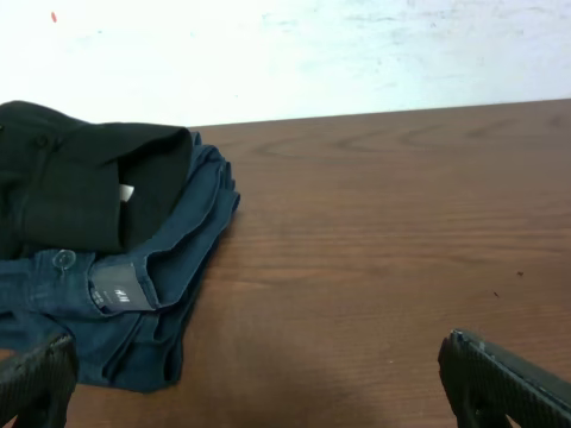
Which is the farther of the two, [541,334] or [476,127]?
[476,127]

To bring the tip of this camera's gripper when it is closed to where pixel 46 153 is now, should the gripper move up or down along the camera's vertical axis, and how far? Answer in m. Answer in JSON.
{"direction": "up", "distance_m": 0.082}

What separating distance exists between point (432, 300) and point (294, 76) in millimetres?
414

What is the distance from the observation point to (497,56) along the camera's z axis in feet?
2.090

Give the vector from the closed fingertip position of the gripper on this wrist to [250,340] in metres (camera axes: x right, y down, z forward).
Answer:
(-0.019, 0.060, 0.191)

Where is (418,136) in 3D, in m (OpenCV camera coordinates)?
(0.189, -0.112, 0.568)

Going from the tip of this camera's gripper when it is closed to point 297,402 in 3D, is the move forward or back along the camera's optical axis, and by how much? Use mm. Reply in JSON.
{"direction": "forward", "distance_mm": 154}

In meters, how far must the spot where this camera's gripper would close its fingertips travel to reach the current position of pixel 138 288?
0.162

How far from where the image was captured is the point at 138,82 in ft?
1.849

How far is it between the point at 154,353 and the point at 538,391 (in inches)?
9.19

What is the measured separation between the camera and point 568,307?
31.5 centimetres

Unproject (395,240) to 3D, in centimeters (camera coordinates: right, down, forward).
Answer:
(10.5, 2.6, 38.0)

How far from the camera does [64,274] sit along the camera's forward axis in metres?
0.238

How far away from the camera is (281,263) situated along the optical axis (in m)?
0.354

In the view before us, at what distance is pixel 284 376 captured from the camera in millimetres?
263

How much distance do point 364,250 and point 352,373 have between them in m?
0.130

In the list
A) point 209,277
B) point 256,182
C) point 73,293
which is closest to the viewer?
point 73,293

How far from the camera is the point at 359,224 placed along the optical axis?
1.315ft

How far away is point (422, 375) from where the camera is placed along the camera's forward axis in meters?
0.266

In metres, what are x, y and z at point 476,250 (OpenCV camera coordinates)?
(0.176, 0.034, 0.369)

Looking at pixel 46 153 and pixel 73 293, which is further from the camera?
pixel 46 153

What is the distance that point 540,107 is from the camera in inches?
25.58

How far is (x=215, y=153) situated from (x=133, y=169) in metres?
0.084

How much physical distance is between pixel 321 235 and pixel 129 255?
196 millimetres

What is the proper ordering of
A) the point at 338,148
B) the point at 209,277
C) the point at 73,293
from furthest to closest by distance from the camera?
1. the point at 338,148
2. the point at 209,277
3. the point at 73,293

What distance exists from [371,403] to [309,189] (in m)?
0.255

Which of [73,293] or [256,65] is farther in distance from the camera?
[256,65]
